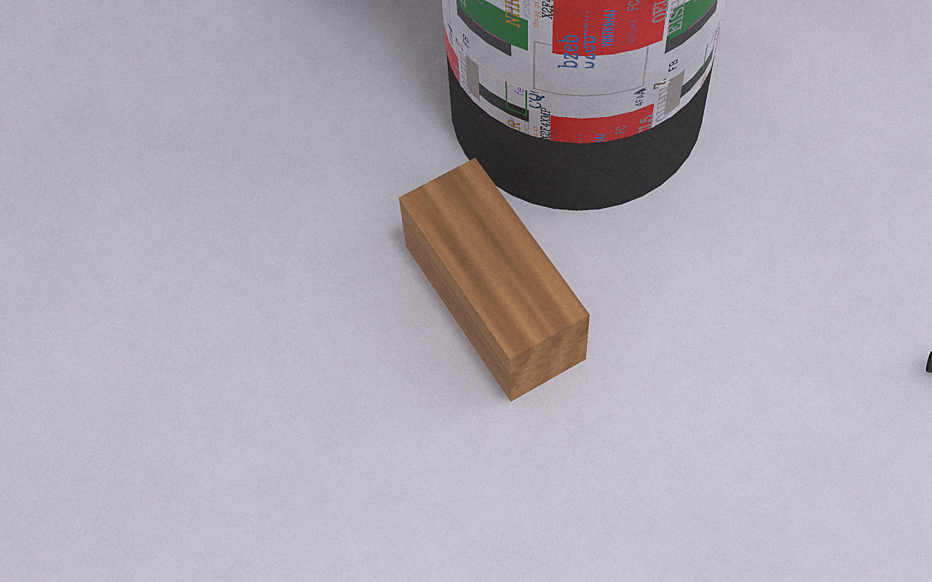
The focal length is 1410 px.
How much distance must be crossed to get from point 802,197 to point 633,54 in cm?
10.2

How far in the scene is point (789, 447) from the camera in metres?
0.429

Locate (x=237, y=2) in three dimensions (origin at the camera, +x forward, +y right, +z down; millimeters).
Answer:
(521, -84, -107)

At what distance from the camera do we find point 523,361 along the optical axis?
420mm

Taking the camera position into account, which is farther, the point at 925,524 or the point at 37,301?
the point at 37,301

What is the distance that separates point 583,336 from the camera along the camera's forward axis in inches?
16.92

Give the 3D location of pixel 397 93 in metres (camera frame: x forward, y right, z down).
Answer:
(0.498, -0.024, -0.070)

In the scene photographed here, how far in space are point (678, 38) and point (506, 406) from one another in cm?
12.4

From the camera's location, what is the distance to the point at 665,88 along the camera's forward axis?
42.4 centimetres

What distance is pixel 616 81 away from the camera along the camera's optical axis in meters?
0.410

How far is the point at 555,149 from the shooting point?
0.442 meters

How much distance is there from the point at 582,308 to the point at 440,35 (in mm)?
140

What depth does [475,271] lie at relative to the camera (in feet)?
1.402

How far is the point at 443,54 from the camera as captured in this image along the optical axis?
0.506 meters

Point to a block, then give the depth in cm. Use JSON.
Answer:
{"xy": [494, 278], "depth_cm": 42.6}

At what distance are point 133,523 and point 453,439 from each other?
0.100m

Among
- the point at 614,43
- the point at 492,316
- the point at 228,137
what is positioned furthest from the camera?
the point at 228,137

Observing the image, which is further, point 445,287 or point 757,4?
point 757,4
